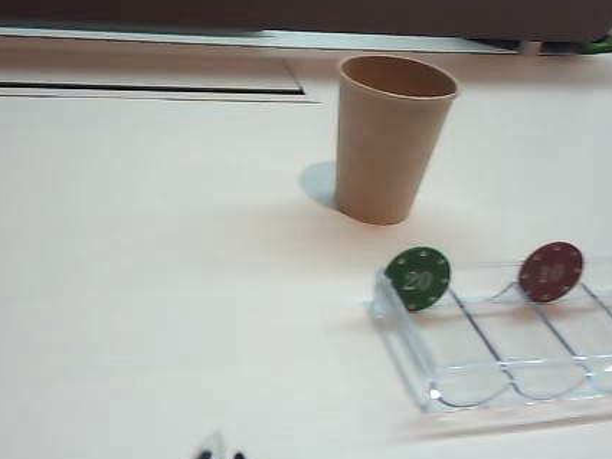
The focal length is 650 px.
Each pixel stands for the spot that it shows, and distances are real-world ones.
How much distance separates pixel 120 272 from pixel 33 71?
30.9 centimetres

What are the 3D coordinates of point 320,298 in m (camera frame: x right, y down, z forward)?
(0.008, 0.038, 0.356)

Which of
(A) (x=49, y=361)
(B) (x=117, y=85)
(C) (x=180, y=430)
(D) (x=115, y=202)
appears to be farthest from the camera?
(B) (x=117, y=85)

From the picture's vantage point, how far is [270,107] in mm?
572

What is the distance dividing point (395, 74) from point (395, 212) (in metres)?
0.09

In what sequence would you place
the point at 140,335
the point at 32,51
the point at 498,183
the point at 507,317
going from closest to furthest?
1. the point at 140,335
2. the point at 507,317
3. the point at 498,183
4. the point at 32,51

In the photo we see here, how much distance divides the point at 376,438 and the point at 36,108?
1.257 feet

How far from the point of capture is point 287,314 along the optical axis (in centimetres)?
34.2

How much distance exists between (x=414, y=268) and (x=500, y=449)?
9.6 centimetres

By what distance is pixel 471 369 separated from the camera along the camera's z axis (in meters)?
0.32

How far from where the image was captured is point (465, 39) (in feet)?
2.69

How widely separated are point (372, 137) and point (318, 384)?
6.19 inches

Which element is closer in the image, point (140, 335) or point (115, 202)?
point (140, 335)

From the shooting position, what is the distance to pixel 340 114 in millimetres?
405

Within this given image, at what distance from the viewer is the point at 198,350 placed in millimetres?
311

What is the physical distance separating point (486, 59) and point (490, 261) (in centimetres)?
42.5

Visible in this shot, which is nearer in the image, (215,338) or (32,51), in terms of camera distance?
(215,338)

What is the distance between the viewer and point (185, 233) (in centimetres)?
39.3

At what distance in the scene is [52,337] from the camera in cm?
30.6

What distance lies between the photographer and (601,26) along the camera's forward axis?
789 mm

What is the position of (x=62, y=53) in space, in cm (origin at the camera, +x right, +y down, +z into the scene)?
(-23.4, -16.9, 62.1)

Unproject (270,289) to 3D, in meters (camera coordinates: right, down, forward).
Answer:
(-0.020, 0.033, 0.357)

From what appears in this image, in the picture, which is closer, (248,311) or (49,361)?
(49,361)
